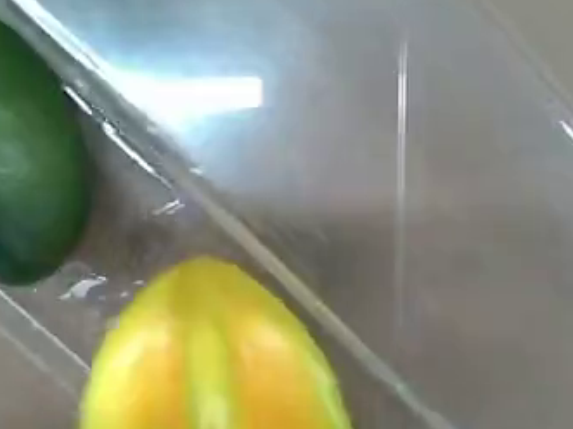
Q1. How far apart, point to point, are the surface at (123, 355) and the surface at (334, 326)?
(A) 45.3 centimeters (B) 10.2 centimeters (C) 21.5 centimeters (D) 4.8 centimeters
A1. (B) 10.2 centimeters

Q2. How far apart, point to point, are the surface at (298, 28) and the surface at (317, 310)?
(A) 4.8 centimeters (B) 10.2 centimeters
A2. (B) 10.2 centimeters

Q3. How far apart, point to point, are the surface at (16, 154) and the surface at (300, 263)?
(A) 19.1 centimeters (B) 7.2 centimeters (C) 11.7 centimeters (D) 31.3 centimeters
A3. (C) 11.7 centimeters

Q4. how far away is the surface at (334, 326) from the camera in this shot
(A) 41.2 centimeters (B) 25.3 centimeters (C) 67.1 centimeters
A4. (B) 25.3 centimeters

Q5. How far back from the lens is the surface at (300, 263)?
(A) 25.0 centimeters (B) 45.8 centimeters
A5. (A) 25.0 centimeters

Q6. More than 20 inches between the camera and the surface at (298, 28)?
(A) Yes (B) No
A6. (B) No

